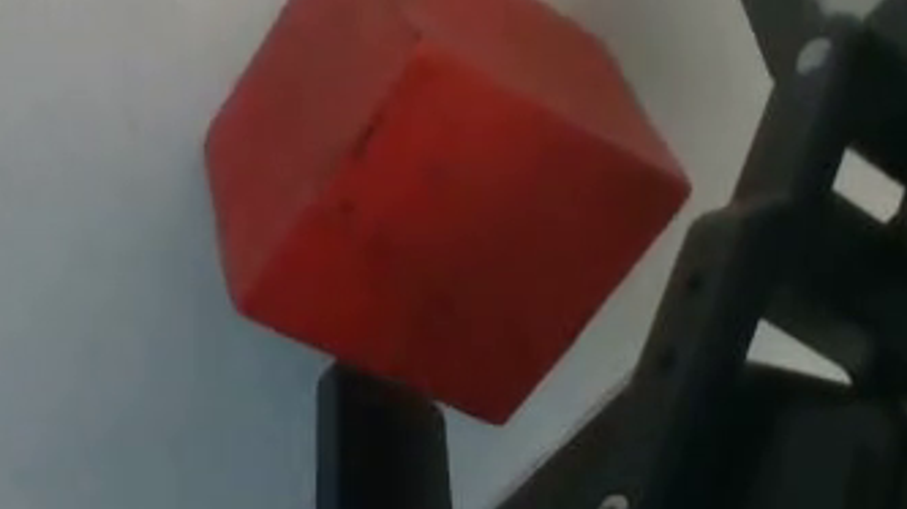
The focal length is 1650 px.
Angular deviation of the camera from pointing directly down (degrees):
36
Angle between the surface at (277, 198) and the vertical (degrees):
0
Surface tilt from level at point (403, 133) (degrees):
2
